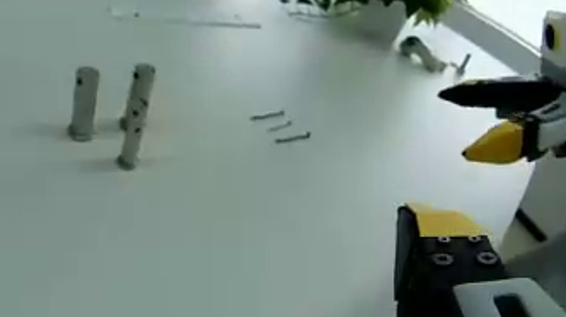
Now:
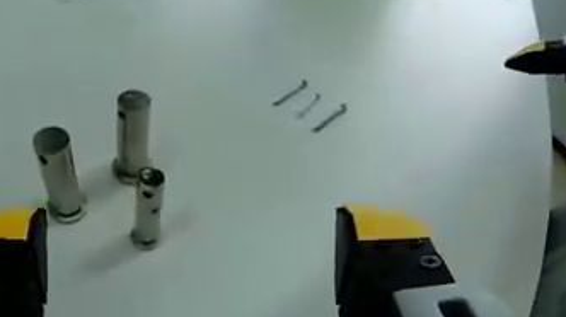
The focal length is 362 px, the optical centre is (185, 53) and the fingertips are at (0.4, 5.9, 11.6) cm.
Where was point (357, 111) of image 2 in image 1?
[318, 139]
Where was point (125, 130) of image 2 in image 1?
[135, 87]
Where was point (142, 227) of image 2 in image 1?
[126, 152]
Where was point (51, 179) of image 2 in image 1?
[80, 101]
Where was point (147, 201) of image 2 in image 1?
[134, 134]
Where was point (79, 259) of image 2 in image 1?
[78, 164]
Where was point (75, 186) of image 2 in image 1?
[92, 122]
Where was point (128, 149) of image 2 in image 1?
[133, 102]
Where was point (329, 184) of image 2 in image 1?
[275, 175]
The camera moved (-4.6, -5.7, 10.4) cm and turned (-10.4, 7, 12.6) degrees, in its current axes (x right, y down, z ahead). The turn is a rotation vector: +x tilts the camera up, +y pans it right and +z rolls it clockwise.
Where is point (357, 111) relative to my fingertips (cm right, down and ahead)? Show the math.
Same point in image 1: (318, 139)
Lens distortion: large, but it has little effect on this depth
Corrected for the turn = (318, 139) rotated by (10.4, -7, -12.6) degrees = (275, 46)
Shift in x = 275 - 357 = -82 px
Pixels from centre = 275 - 185 = 90 px
Depth = (focal length * move right - pixels from centre * move ahead) / shift = (362 * (-4.6) - 90 * 10.4) / (-82) = (-1665.2 - 936) / (-82) = -2601.2 / (-82) = 31.7 cm
Right of the camera: about 16.4 cm
Down from the camera: about 5.6 cm
Offset = (right, down, depth) - fingertips = (16.4, 5.6, 31.7) - (0.4, 5.9, 11.6) = (16.0, -0.3, 20.1) cm
If I closed now, would that point be between the fingertips? no
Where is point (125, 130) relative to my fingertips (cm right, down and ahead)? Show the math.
Same point in image 1: (135, 87)
Lens distortion: small
Corrected for the turn = (135, 87) rotated by (10.4, -7, -12.6) degrees = (91, 37)
Shift in y = 37 - 130 = -93 px
Pixels from centre = 37 - 53 = -16 px
Depth = (focal length * move down - pixels from centre * move ahead) / shift = (362 * (-5.7) - (-16) * 10.4) / (-93) = (-2063.4 - (-166.4)) / (-93) = -1897 / (-93) = 20.4 cm
Right of the camera: about -3.5 cm
Down from the camera: about 4.4 cm
Offset = (right, down, depth) - fingertips = (-3.5, 4.4, 20.4) - (0.4, 5.9, 11.6) = (-3.9, -1.5, 8.8) cm
If I closed now, would that point be between the fingertips? no
